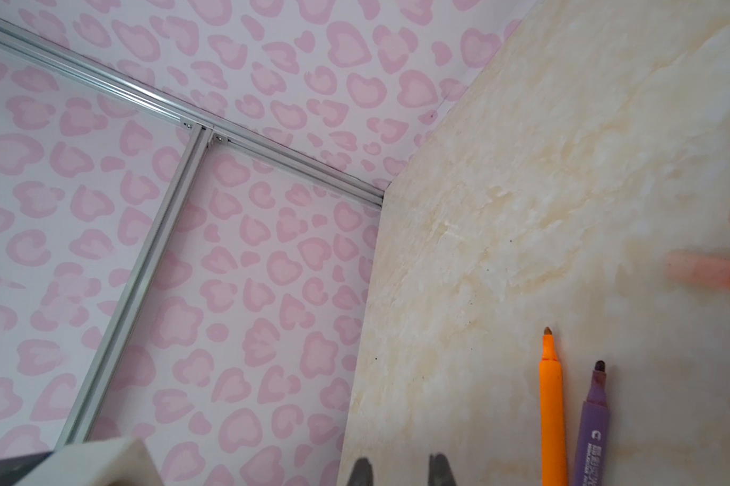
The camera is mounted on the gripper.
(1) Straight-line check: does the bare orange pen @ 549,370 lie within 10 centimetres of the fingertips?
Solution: Nope.
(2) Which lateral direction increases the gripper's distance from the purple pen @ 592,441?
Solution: left
